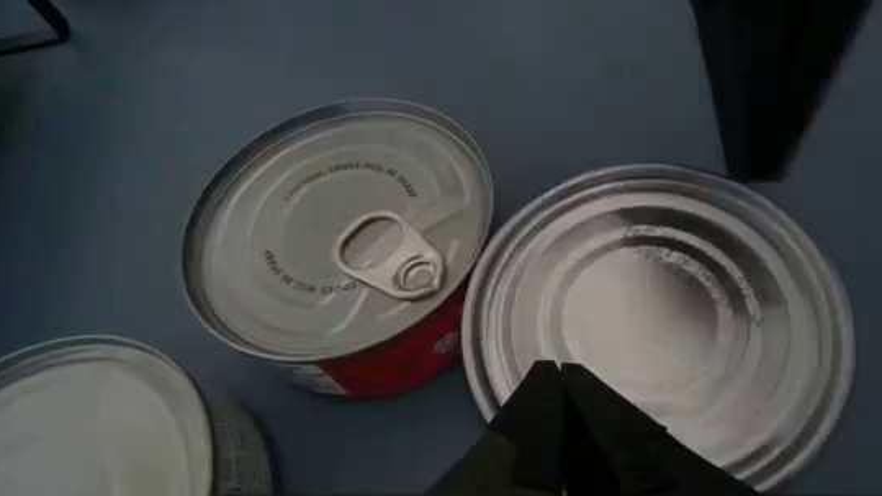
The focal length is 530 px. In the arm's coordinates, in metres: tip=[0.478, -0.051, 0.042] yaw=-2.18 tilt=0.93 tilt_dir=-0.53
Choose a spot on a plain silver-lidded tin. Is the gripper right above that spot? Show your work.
Plain silver-lidded tin: at (655, 320)
Spot straight below the gripper: (570, 436)
Offset right in the image ≈ 0.018 m
Offset up in the image ≈ 0.010 m
Image right, in the arm's axes = (cos(yaw), sin(yaw)) = (cos(-2.18), sin(-2.18)) = (-0.572, -0.820)
Image up, in the arm's axes = (-sin(yaw), cos(yaw)) = (0.820, -0.572)
Move = offset right * image right + offset up * image up = 0.018 * (-0.572, -0.820) + 0.010 * (0.820, -0.572) = (-0.002, -0.020) m
Target = tip + move = (0.478, -0.051) + (-0.002, -0.020) = (0.476, -0.071) m
Distance to move = sqrt((-0.002)^2 + (-0.020)^2) = 0.02010 m
Lined up (within 0.02 m)? 0.02010 >= 0.02, so no
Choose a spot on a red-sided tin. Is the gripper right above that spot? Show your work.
Red-sided tin: at (346, 244)
Spot straight below the gripper: (570, 436)
Offset right in the image ≈ -0.053 m
Offset up in the image ≈ 0.040 m
Image right, in the arm's axes = (cos(yaw), sin(yaw)) = (cos(-2.18), sin(-2.18)) = (-0.572, -0.820)
Image up, in the arm's axes = (-sin(yaw), cos(yaw)) = (0.820, -0.572)
Move = offset right * image right + offset up * image up = -0.053 * (-0.572, -0.820) + 0.040 * (0.820, -0.572) = (0.063, 0.021) m
Target = tip + move = (0.478, -0.051) + (0.063, 0.021) = (0.541, -0.030) m
Distance to move = sqrt(0.063^2 + 0.021^2) = 0.066 m
Lined up (within 0.02 m)? 0.066 >= 0.02, so no
